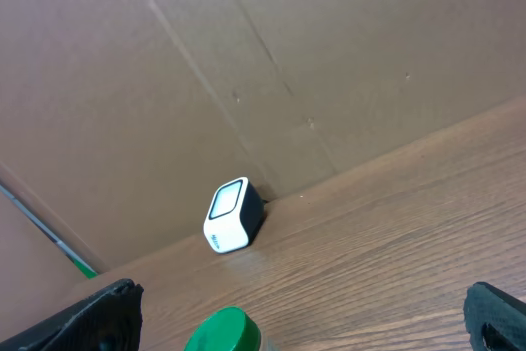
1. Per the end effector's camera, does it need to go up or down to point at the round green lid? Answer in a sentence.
Go down to aim at the round green lid.
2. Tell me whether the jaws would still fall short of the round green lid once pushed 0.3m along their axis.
No.
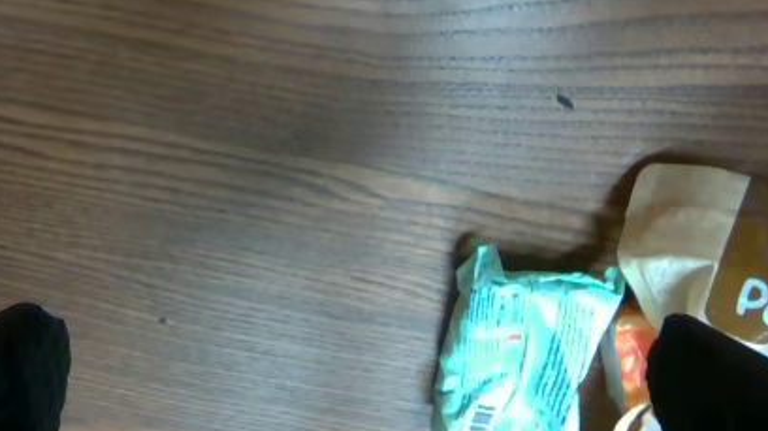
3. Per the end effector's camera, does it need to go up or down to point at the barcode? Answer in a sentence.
Go down to aim at the barcode.
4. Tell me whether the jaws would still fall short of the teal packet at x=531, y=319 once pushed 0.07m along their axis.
Yes.
